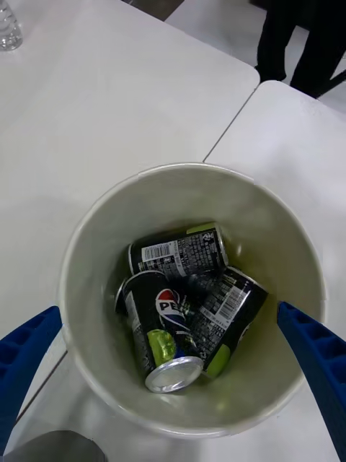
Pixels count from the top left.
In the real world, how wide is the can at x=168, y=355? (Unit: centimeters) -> 4.8 cm.
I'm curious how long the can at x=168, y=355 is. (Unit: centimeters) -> 11.1 cm.
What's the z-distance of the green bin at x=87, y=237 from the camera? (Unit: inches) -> 9.3 in.
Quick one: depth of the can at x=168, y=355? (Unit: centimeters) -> 22.6 cm.
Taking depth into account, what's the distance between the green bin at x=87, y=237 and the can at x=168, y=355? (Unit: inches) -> 4.6 in.
